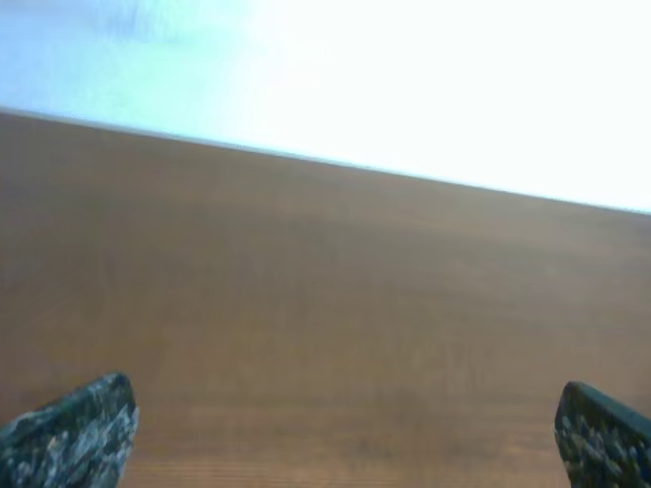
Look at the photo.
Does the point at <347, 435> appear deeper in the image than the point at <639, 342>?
No.
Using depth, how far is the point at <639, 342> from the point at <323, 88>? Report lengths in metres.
The distance from the point at <639, 342> to the point at <323, 88> is 0.454m.
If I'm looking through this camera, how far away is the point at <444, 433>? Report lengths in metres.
The point at <444, 433> appears at a camera distance of 0.294m.
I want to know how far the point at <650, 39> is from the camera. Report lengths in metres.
The camera is separated from the point at <650, 39> by 0.534m.
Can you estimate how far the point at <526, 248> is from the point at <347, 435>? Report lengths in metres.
Measured point to point, the point at <347, 435> and the point at <526, 248> are 0.338m apart.
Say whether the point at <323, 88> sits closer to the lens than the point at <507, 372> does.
No.
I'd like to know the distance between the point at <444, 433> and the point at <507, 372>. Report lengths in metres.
The point at <444, 433> and the point at <507, 372> sit about 0.090m from each other.
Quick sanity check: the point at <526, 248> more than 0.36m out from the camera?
Yes.
